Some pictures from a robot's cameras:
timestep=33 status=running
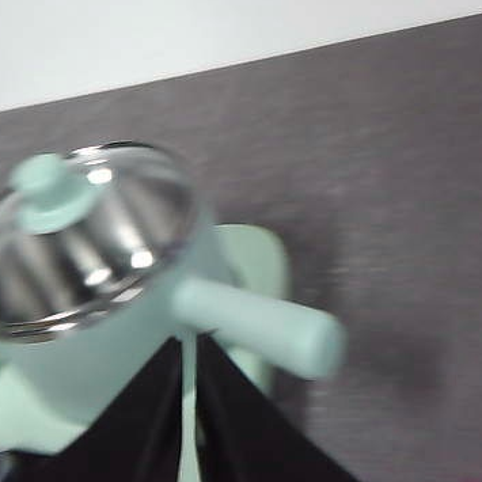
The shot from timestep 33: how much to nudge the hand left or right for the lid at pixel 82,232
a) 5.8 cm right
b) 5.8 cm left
b
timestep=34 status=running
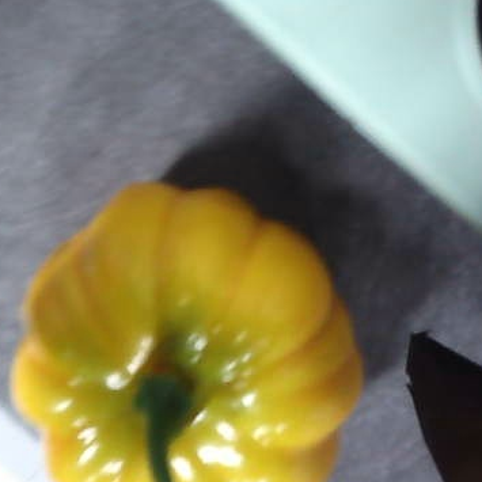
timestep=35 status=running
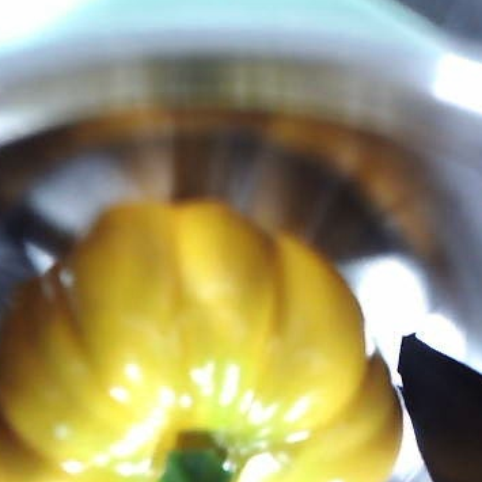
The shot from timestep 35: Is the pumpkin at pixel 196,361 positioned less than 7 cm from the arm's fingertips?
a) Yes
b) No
a
